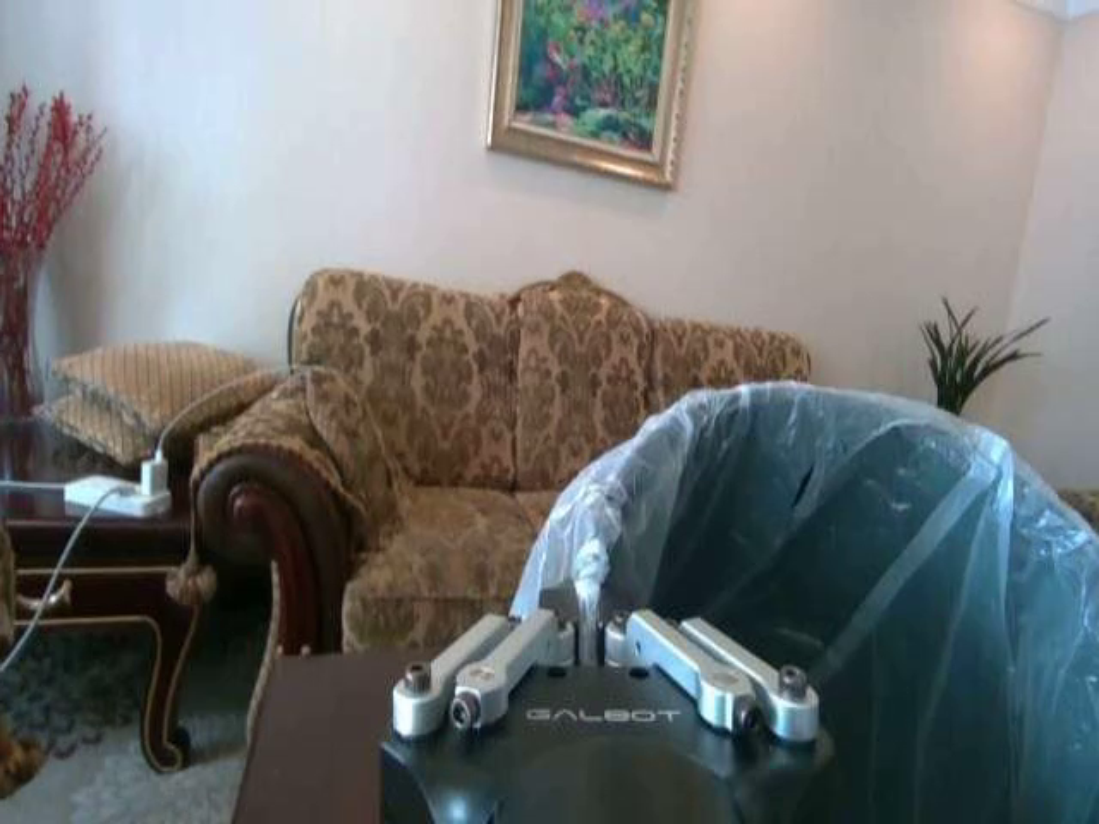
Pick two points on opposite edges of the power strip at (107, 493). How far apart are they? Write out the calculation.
Actual span ≈ 23.5 cm
Opposite edges: (66, 485), (169, 507)
Span in pixels = sqrt((169 - 66)^2 + (507 - 485)^2) = 105 px
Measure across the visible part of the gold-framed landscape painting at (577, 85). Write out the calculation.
Actual span ≈ 82.2 cm
Opposite edges: (494, 78), (684, 94)
Span in pixels = sqrt((684 - 494)^2 + (94 - 78)^2) = 191 px
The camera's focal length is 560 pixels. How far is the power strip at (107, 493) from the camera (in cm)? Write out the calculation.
Depth = focal length * actual span / span in pixels = 560 * 23.5 / 105 = 125.3 cm
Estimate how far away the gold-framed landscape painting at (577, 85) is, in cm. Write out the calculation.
Depth = focal length * actual span / span in pixels = 560 * 82.2 / 191 = 241.0 cm
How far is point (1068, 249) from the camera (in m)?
2.964
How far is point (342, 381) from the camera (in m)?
1.449
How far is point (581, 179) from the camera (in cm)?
235.7
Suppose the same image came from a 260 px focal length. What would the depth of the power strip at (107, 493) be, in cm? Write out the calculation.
Depth = focal length * actual span / span in pixels = 260 * 23.5 / 105 = 58.2 cm
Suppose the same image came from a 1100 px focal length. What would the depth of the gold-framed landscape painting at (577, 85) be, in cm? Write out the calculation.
Depth = focal length * actual span / span in pixels = 1100 * 82.2 / 191 = 473.4 cm
